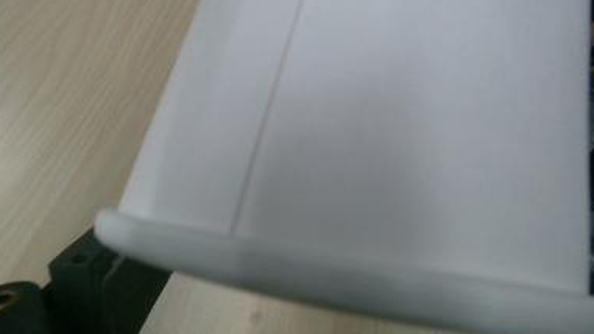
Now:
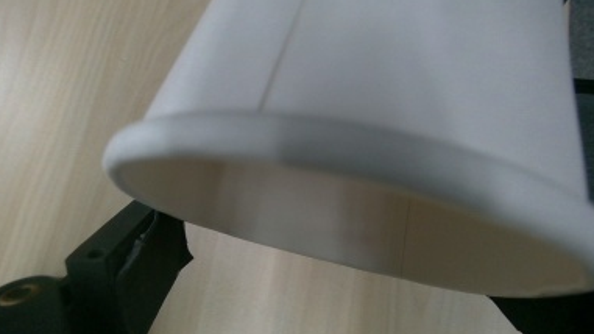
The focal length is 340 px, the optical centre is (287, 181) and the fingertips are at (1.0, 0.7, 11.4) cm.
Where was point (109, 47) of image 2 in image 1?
[107, 118]
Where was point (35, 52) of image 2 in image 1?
[31, 115]
